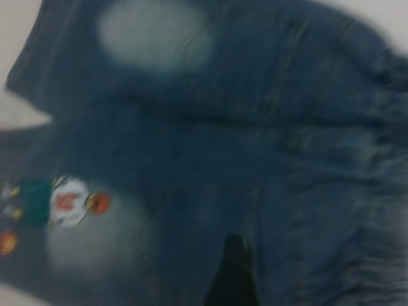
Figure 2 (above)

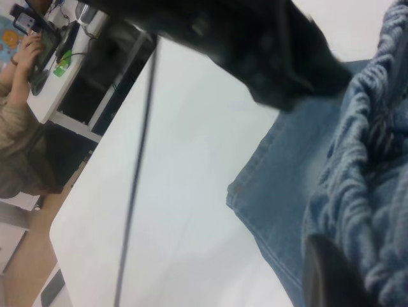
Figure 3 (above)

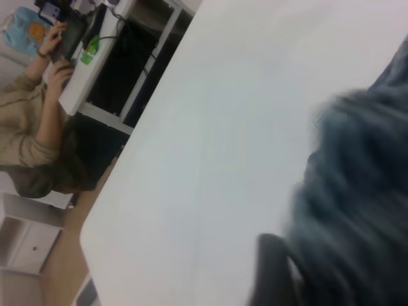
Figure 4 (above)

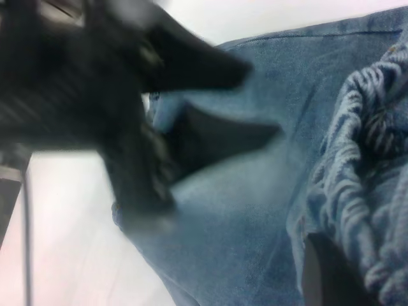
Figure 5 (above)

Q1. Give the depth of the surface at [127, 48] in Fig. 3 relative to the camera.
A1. 1474 millimetres

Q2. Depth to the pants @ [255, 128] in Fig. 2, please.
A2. 438 millimetres

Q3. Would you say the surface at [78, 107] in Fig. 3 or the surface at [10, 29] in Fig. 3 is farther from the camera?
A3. the surface at [10, 29] in Fig. 3

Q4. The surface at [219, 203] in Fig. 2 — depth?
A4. 421 millimetres

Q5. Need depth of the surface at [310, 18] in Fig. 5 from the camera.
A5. 375 millimetres

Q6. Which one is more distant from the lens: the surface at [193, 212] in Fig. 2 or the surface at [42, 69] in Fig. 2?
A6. the surface at [42, 69] in Fig. 2

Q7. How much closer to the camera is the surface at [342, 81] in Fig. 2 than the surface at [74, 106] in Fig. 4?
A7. 942 millimetres

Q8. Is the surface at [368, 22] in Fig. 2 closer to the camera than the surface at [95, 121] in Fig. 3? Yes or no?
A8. yes

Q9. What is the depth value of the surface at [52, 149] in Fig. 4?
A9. 1538 millimetres

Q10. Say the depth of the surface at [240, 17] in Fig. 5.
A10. 458 millimetres

